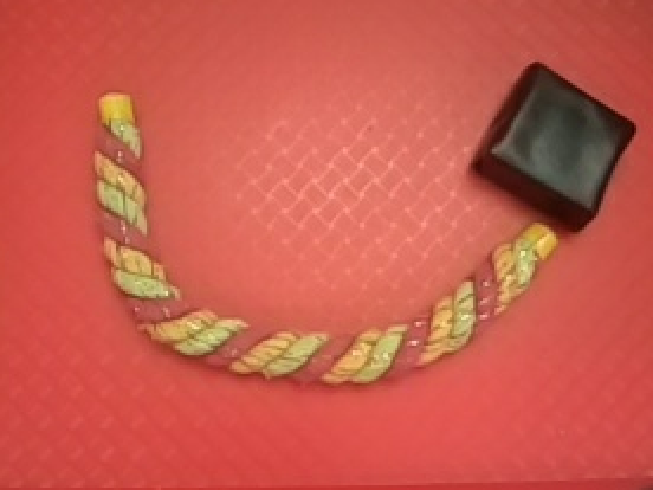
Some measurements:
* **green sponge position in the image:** not in view
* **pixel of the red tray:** (280, 420)
